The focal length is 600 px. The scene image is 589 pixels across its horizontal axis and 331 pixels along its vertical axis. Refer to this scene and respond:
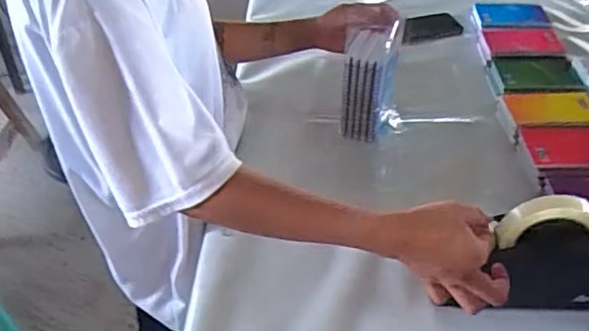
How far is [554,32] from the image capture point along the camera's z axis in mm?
1184

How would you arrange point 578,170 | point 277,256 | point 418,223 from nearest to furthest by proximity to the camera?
point 418,223 → point 277,256 → point 578,170

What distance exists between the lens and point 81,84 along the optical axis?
60.3 cm

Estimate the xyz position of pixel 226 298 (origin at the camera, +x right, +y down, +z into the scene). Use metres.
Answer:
(-0.080, 0.156, 0.718)

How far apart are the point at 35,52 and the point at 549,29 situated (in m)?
0.969

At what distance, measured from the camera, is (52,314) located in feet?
6.706

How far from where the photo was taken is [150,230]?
810 mm

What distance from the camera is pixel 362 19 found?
37.13 inches

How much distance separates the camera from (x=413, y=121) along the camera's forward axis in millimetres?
991

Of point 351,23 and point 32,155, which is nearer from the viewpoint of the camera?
point 351,23

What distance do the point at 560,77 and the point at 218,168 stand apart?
722 millimetres

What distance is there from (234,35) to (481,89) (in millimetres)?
441

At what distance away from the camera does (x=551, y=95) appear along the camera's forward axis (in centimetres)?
100.1

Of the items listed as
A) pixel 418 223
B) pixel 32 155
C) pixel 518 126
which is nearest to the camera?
pixel 418 223

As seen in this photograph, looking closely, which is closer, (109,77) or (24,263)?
(109,77)

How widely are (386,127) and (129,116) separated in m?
0.483

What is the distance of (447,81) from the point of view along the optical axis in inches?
42.79

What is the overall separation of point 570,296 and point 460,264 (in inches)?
6.95

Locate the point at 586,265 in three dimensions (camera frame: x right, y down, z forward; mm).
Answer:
(306, 105, 633)

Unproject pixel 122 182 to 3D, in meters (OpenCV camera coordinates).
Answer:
(-0.184, 0.018, 0.646)

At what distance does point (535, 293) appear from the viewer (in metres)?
0.684

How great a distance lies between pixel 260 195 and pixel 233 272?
0.599 ft
